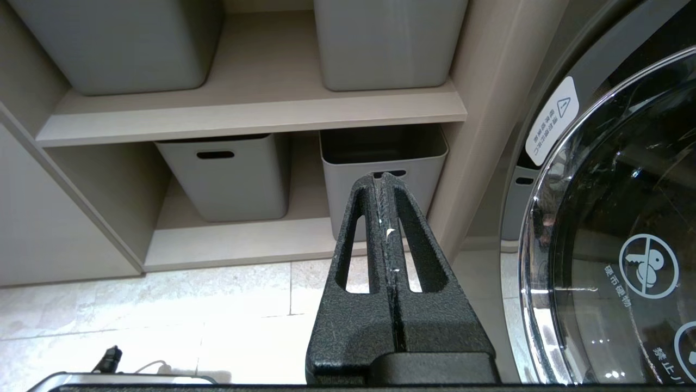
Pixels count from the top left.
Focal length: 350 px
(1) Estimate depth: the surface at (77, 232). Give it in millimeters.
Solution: approx. 707 mm
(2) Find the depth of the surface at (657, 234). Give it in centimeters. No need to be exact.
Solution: approx. 32 cm
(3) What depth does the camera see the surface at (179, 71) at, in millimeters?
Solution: approx. 601 mm
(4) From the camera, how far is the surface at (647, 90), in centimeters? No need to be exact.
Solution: approx. 28 cm
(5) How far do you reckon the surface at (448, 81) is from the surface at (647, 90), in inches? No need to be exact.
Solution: approx. 15 in
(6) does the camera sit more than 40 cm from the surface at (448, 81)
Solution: yes
